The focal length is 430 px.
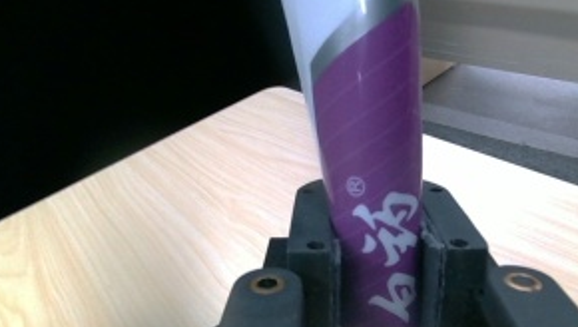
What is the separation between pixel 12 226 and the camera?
45.3 cm

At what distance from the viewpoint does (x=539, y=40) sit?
135.6 centimetres

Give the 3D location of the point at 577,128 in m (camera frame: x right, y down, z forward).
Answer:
(1.096, -0.135, 1.554)

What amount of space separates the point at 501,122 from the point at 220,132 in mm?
1536

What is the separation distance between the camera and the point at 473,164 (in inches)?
14.33

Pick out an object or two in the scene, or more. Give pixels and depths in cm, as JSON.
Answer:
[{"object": "tube", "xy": [371, 220], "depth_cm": 7.9}]

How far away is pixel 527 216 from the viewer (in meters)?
0.296

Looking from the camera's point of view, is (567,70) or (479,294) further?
(567,70)

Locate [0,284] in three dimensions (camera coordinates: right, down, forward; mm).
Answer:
(-238, 101, 377)

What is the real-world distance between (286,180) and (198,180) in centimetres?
9.5

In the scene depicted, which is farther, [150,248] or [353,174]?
[150,248]

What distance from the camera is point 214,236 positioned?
1.190 feet

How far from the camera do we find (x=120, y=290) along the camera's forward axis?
0.334 metres

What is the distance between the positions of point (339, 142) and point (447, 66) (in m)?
2.381

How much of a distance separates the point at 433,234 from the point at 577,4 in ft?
4.872

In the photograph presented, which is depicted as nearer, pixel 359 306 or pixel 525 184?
pixel 359 306

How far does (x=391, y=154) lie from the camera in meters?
0.076

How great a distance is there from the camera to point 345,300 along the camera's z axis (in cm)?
8.5
